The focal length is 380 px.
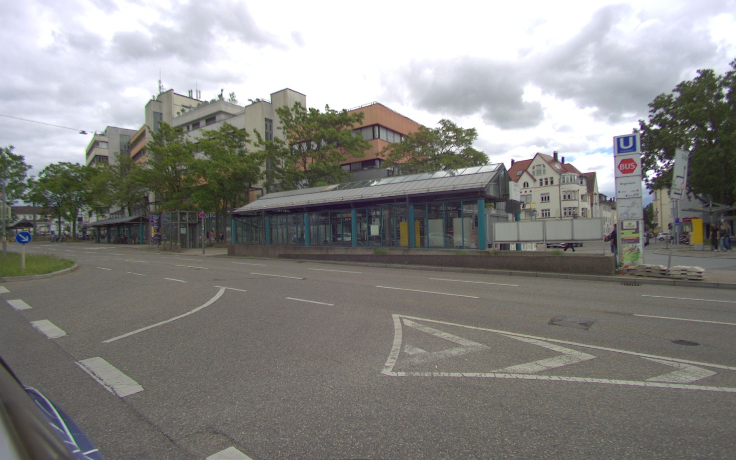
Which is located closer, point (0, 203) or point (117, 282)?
point (117, 282)

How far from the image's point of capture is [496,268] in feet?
48.7

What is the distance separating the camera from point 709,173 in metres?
44.1

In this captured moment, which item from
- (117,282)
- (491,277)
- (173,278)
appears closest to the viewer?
(117,282)

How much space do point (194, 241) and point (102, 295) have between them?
100.0ft

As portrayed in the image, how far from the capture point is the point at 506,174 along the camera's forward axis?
20.0m

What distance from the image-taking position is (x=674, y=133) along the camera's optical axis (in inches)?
2019

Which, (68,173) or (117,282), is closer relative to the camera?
(117,282)

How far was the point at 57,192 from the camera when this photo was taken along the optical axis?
60.7 meters

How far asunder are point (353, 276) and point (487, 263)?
19.7 ft

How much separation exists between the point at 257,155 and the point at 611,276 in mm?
39836

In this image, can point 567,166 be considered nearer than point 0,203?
No

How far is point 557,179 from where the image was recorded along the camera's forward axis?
7442cm

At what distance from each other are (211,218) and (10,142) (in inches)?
743

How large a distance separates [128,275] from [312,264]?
8017 mm

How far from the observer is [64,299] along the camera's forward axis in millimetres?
7523

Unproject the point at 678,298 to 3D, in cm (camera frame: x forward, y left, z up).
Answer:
(868, -717, -154)

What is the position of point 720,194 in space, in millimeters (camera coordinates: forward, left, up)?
(50785, -47506, 4343)

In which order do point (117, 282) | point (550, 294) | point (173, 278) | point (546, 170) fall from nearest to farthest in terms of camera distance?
point (550, 294) → point (117, 282) → point (173, 278) → point (546, 170)

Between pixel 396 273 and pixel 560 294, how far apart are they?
5.90 m

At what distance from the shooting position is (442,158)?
89.0ft

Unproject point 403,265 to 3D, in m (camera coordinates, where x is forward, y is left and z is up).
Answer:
(17.23, -1.85, -1.61)

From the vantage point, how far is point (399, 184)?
70.6 ft
